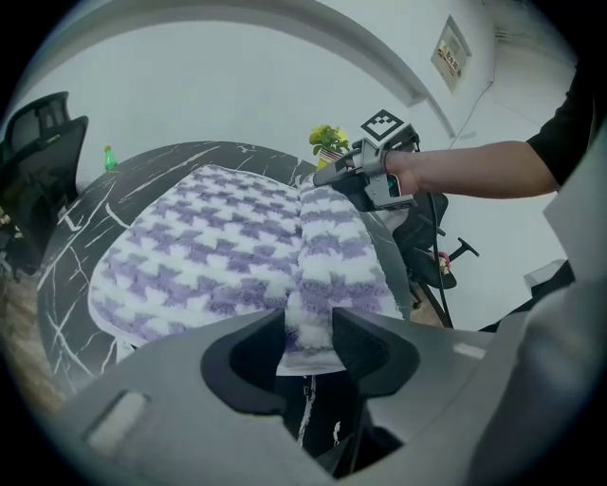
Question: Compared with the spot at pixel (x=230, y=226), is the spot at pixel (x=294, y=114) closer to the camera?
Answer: nope

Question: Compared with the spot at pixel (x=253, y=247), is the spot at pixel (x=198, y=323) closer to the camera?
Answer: yep

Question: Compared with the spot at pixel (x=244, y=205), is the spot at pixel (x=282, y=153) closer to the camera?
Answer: nope

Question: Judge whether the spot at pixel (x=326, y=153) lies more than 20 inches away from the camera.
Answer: nope

